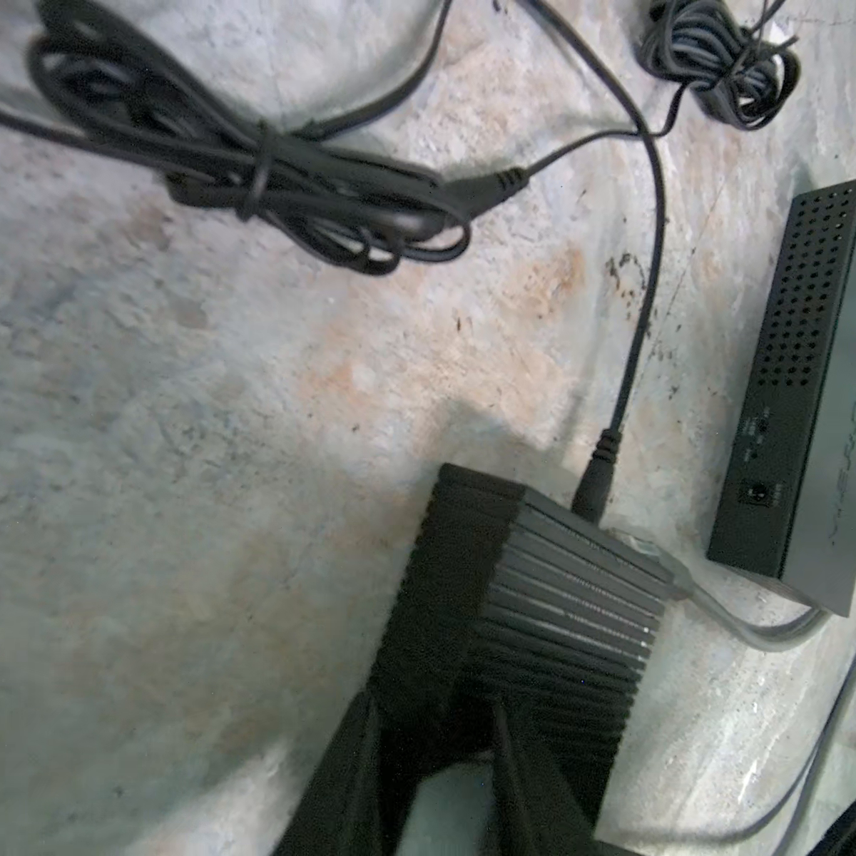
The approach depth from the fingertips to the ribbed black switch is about 1.7 cm.
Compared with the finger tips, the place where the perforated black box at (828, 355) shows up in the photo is higher.
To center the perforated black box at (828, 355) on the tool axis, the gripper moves 15.9 cm right and 3.1 cm up.
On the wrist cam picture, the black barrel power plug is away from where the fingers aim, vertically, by 2.4 cm up.
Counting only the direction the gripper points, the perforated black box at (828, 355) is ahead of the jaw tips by 11.9 cm.
